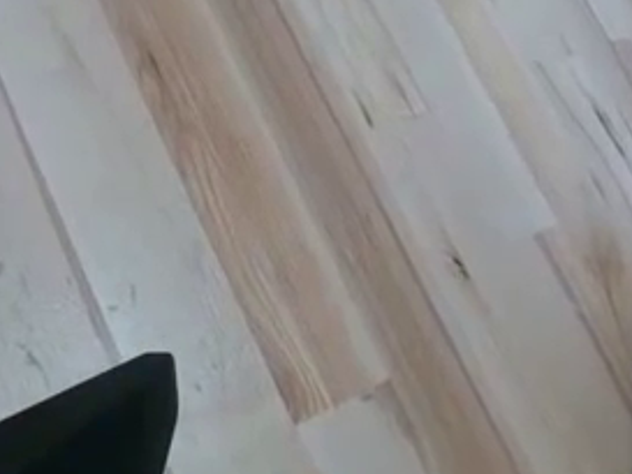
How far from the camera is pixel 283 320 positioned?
0.870 feet

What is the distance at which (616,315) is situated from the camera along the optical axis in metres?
0.353

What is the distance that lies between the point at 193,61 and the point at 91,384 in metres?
0.216

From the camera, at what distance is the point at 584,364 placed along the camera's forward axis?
32.8cm

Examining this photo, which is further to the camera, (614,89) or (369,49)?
(614,89)

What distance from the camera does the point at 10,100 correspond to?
251 mm

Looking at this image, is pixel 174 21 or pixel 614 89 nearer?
pixel 174 21

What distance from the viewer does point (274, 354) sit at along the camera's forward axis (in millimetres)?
258

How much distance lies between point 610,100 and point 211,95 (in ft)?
0.825

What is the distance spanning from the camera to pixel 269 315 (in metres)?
0.263

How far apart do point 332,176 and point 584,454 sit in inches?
6.19

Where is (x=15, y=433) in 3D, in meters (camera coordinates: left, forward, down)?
(0.031, 0.079, 0.020)

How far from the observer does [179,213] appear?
263 millimetres

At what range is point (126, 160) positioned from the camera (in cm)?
26.2

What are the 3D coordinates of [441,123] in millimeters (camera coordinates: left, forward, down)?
(-58, 347, -52)

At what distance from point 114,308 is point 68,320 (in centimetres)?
1.4

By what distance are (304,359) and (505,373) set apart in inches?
3.66

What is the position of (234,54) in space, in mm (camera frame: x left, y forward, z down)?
(31, 305, -72)

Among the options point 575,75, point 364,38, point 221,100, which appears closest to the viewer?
point 221,100

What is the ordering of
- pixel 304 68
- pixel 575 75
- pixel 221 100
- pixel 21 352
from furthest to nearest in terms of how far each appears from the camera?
pixel 575 75 → pixel 304 68 → pixel 221 100 → pixel 21 352

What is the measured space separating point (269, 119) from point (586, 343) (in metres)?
0.174

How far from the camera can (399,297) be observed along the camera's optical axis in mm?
294
